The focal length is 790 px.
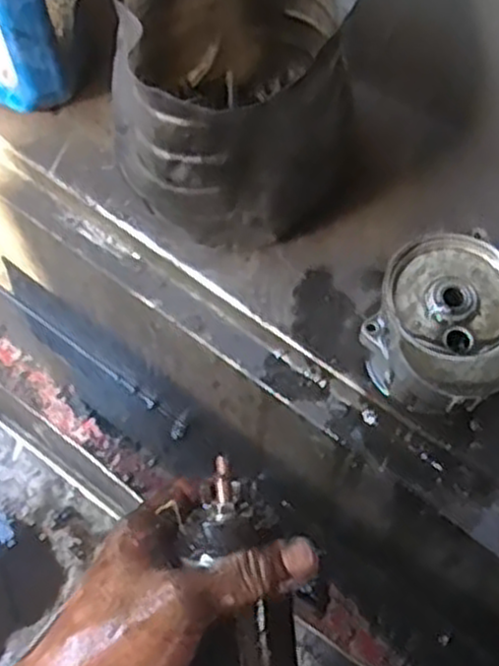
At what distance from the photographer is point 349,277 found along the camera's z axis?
1.904ft

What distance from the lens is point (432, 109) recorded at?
600 mm

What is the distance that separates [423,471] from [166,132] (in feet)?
0.918

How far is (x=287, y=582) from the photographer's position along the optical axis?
0.338m

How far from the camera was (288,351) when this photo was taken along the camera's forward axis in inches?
22.61

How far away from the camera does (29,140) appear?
65.5 centimetres

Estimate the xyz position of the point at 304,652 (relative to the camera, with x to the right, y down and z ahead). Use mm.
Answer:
(43, 250, 594)

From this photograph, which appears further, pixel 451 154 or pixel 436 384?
pixel 451 154

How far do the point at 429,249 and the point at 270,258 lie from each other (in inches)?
4.89

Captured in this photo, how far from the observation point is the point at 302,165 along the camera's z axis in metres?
0.529

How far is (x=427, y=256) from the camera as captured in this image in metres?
0.519

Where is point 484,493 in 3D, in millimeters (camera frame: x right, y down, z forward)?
(160, 109, 525)

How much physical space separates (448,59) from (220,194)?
0.658ft

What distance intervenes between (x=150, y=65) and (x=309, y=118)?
0.175 m

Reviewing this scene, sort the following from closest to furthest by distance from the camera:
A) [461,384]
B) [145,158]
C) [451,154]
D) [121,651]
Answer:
1. [121,651]
2. [461,384]
3. [145,158]
4. [451,154]

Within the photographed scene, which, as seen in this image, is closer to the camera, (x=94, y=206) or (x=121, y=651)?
(x=121, y=651)

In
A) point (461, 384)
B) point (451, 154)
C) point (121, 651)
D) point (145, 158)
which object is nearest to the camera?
point (121, 651)

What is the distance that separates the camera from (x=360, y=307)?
57.2cm

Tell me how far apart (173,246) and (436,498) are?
26.5cm

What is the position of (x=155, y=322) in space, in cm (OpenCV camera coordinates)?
(-7.3, -0.7, 62.4)

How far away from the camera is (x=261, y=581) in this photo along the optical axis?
0.334 metres

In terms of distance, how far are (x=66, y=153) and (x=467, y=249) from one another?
32.5 centimetres
